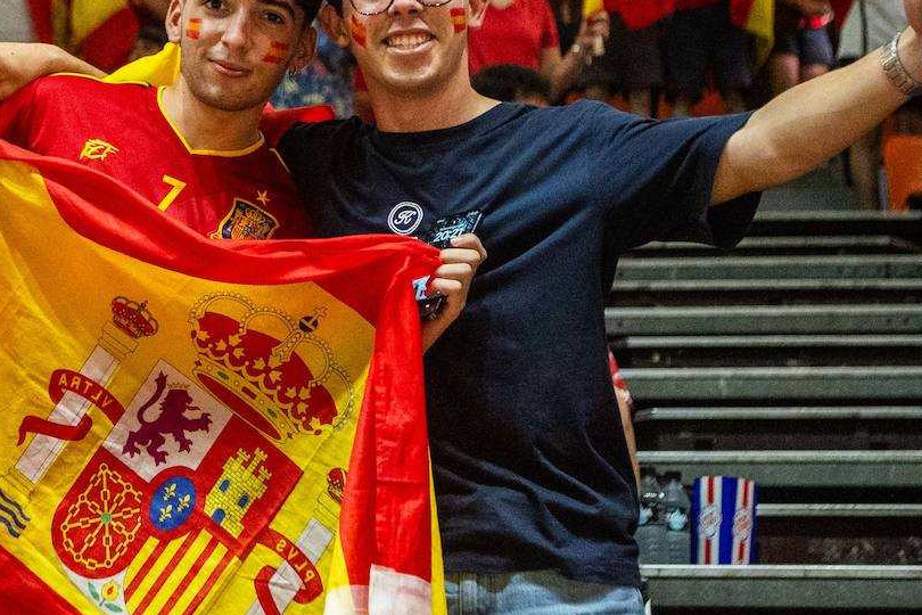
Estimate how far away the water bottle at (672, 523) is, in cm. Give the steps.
Edge pixels: (673, 473), (679, 564)
Physical size: about 23.6 cm
Size in pixels = sqrt((679 - 673)^2 + (564 - 473)^2) = 91 px
Focal length: about 1650 px
Depth = focal length * physical size / size in pixels = 1650 * 23.6 / 91 = 427.9 cm
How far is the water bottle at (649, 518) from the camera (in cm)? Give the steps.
Edge pixels: (648, 474), (652, 564)
Physical size: about 23.3 cm
Size in pixels = sqrt((652 - 648)^2 + (564 - 474)^2) = 90 px
Depth = focal length * physical size / size in pixels = 1650 * 23.3 / 90 = 427.2 cm
